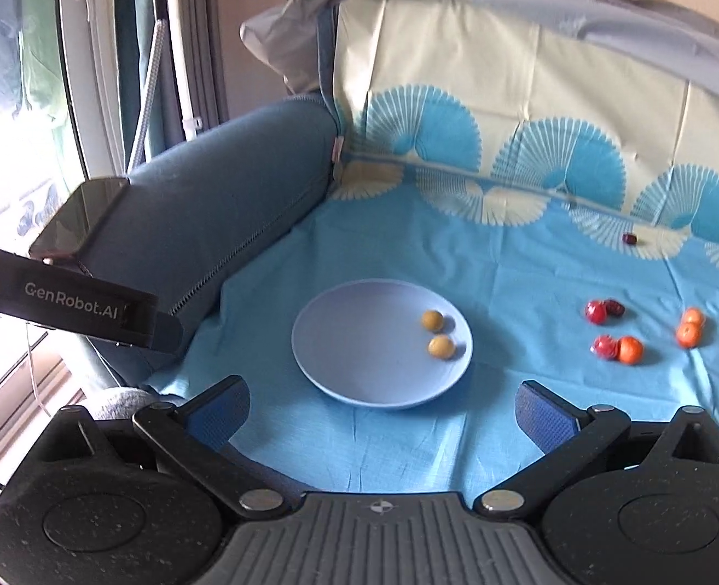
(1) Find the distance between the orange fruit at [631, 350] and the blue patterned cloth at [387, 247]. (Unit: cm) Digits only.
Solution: 37.9
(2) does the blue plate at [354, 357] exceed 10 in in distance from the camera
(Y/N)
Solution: Y
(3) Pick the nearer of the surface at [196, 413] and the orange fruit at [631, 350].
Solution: surface at [196, 413]
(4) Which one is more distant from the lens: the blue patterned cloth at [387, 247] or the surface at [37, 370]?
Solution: surface at [37, 370]
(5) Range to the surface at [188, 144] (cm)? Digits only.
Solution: 56.0
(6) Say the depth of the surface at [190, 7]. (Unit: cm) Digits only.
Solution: 78.5
